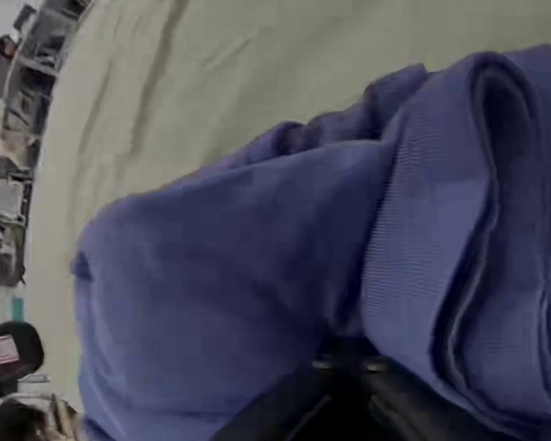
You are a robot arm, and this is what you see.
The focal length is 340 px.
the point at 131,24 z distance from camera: 36.4 centimeters
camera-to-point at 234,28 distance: 18.2 centimeters
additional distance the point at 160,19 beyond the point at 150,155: 4.2 centimeters
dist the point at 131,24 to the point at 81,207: 23.2 centimeters
